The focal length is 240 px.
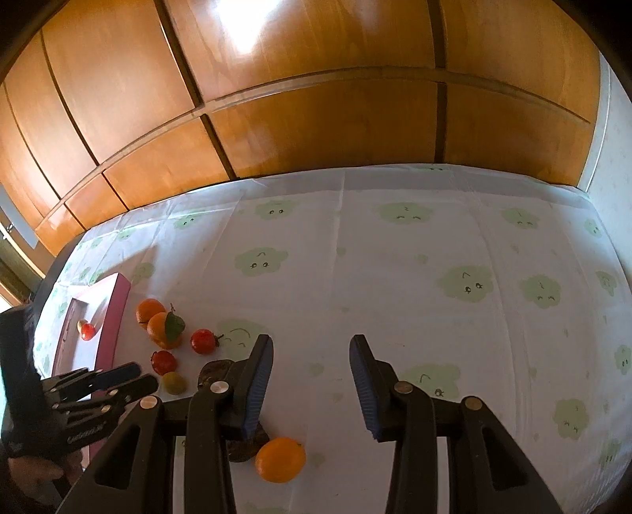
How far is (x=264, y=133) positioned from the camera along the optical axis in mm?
352

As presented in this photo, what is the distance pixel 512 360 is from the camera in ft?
0.52

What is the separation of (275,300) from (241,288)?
46mm

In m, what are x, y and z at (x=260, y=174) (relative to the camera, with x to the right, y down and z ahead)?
(-0.095, -0.191, 0.421)

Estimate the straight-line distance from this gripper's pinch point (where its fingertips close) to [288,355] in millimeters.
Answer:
93

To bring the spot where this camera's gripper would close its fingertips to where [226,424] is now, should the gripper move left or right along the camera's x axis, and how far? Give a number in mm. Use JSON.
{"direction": "left", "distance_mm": 27}

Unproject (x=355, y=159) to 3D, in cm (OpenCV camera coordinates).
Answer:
(7.5, -19.7, 37.1)

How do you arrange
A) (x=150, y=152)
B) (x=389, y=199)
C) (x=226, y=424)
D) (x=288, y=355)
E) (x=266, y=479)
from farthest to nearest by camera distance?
(x=150, y=152) > (x=389, y=199) > (x=288, y=355) > (x=266, y=479) > (x=226, y=424)

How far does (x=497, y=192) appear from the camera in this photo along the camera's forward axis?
0.911 feet

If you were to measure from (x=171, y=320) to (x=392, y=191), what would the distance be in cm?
32.3

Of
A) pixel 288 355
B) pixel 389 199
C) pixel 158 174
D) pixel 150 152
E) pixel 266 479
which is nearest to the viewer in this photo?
pixel 266 479

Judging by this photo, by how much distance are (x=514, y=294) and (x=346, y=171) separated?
297 mm

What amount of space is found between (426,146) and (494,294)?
263 mm

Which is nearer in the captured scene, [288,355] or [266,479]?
[266,479]

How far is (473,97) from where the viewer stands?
0.23 meters

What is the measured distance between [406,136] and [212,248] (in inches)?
13.48

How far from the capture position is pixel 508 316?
0.597 feet

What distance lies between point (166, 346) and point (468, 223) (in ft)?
1.26

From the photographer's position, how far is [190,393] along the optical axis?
20.1cm

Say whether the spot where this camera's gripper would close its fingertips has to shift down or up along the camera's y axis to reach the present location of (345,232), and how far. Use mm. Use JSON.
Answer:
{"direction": "up", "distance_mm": 89}

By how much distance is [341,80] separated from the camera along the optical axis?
0.27 m

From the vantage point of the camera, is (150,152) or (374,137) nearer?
(374,137)

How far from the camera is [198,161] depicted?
405 millimetres

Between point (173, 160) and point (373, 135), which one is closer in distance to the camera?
point (373, 135)

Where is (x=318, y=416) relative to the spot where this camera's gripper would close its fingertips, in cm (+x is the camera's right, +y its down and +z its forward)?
(0.5, 7.8, 4.5)

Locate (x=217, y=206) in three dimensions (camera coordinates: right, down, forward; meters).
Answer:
(-0.159, -0.117, 0.378)

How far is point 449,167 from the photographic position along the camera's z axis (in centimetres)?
32.6
